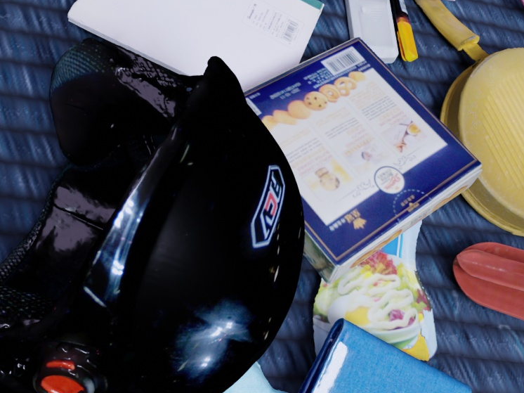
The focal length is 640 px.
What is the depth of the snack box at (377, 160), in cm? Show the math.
Opposite edges: (294, 67), (406, 229)
Actual size ≈ 17.8 cm
Size in pixels = √((406 − 294)² + (229 − 67)²) = 197 px
Depth = focal length × actual size / size in pixels = 640 × 17.8 / 197 = 57.8 cm
